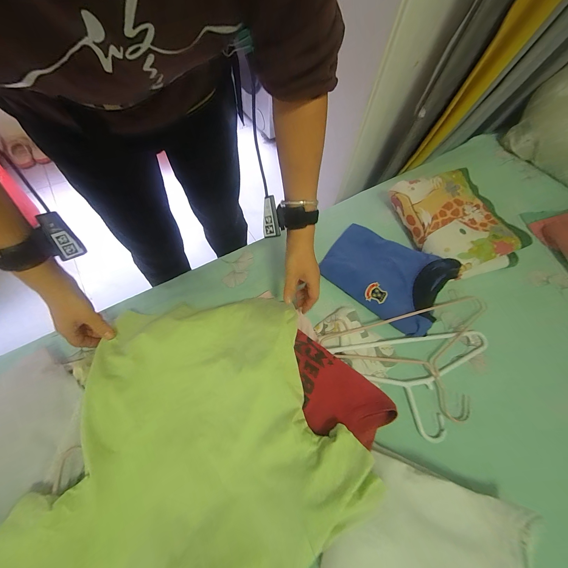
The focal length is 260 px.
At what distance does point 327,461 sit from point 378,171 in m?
0.792

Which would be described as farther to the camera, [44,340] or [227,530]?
[44,340]

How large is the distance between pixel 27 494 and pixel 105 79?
500 mm

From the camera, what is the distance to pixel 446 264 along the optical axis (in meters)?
0.558

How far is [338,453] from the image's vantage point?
14.26 inches

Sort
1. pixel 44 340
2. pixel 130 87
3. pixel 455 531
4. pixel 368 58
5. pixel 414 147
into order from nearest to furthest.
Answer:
1. pixel 130 87
2. pixel 455 531
3. pixel 44 340
4. pixel 368 58
5. pixel 414 147

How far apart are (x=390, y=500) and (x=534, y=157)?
99.3 cm

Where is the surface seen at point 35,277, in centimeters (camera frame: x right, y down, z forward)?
(-35.5, -0.9, 36.8)

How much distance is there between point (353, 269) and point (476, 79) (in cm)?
48.8

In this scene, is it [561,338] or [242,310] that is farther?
[561,338]

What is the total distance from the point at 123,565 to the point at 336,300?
514 millimetres

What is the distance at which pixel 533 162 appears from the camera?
0.777 meters

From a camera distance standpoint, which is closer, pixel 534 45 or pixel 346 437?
pixel 346 437

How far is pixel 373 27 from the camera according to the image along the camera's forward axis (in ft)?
1.725

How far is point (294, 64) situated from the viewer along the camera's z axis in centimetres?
27.2

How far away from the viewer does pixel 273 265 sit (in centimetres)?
58.8

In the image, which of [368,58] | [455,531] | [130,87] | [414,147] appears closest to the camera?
[130,87]

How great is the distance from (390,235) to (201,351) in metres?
0.555

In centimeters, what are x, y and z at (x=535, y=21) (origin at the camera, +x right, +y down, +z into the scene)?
(44.8, -46.7, 45.4)

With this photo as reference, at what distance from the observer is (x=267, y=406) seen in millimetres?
416

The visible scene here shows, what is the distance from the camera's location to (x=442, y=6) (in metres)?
0.515

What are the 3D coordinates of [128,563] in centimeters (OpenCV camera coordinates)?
(-20.2, 36.2, 33.6)

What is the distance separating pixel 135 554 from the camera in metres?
0.340
